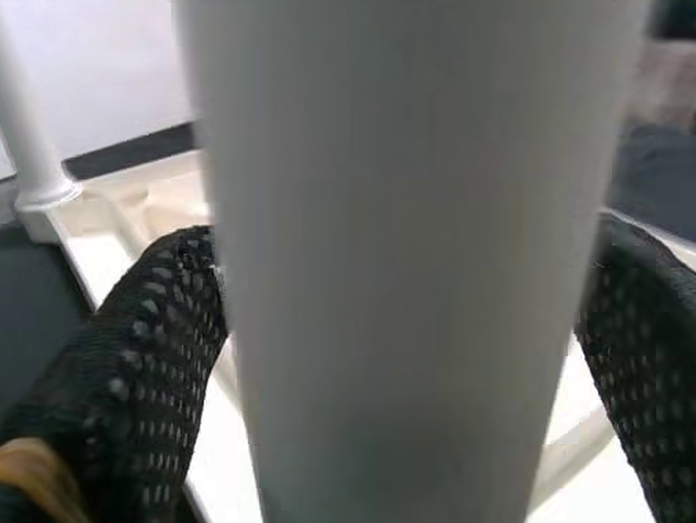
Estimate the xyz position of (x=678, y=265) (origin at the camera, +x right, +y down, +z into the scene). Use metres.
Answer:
(0.043, 0.000, 0.073)

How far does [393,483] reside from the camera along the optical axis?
0.067 meters

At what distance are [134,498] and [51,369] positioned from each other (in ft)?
0.056

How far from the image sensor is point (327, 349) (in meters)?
0.060

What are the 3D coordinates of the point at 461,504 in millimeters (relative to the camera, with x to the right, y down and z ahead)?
(14, 29, 69)

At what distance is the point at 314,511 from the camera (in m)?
0.073

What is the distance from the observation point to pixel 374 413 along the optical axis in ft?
0.206

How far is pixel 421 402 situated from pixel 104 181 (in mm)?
477

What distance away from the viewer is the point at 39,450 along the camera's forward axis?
0.181ft

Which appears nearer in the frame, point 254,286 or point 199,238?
point 254,286

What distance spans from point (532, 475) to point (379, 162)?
46mm

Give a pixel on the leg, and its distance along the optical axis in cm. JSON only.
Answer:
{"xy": [401, 231], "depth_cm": 5.5}

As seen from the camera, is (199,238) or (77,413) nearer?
(77,413)

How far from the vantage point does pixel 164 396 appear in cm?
6.7

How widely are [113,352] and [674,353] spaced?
64mm

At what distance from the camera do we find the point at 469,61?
5.5 cm

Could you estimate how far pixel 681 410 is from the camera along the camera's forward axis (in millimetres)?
64
